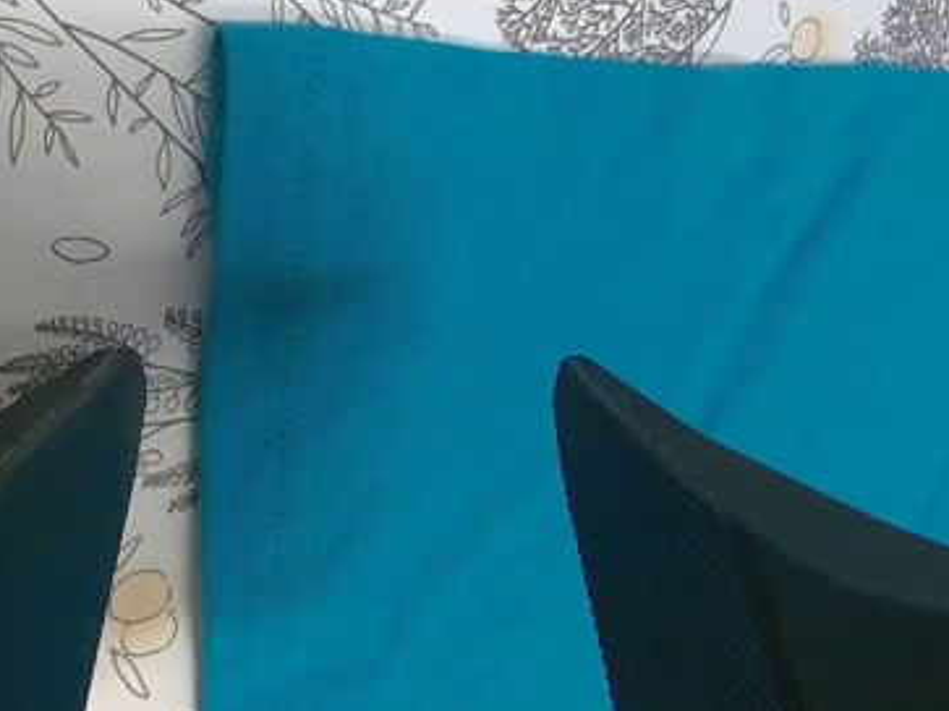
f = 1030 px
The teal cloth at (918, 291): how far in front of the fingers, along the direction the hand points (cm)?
Around 6.9 centimeters forward.
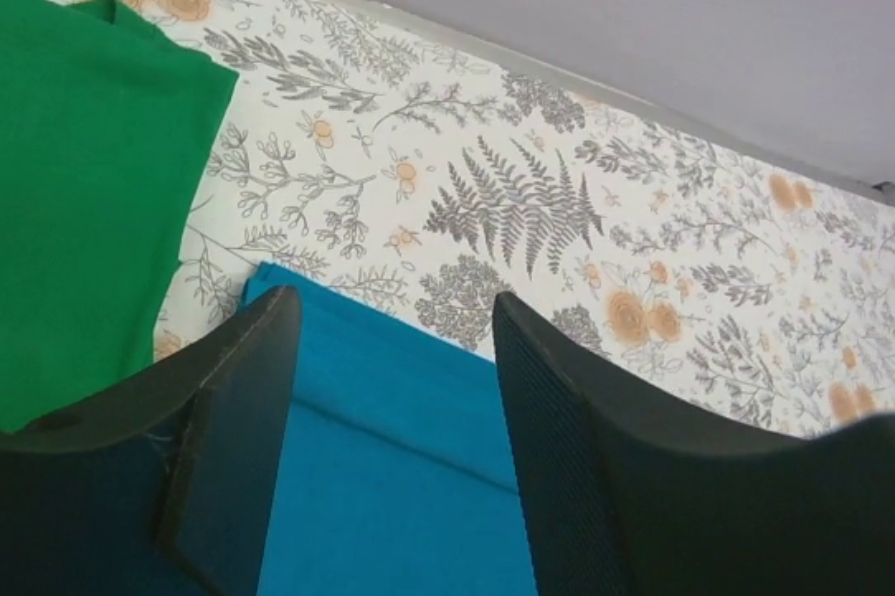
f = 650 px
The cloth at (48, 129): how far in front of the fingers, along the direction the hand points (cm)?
Around 12.7 centimeters forward.
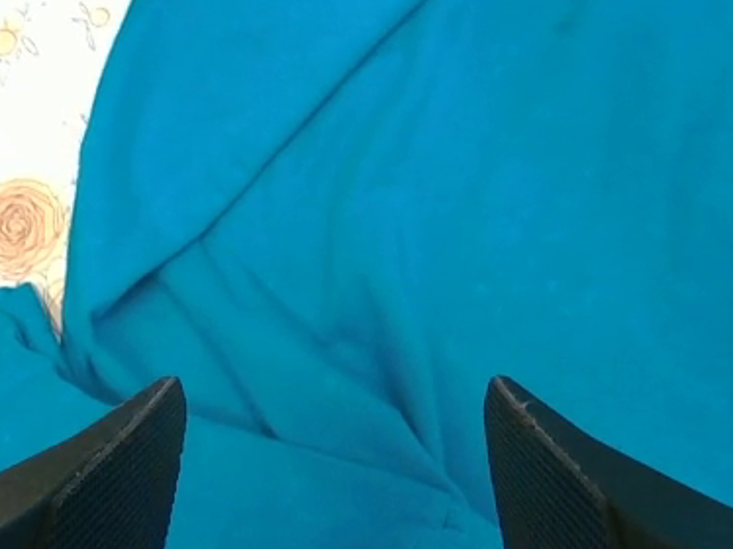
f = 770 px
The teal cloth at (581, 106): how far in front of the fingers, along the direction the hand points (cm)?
Around 13.6 centimeters forward.
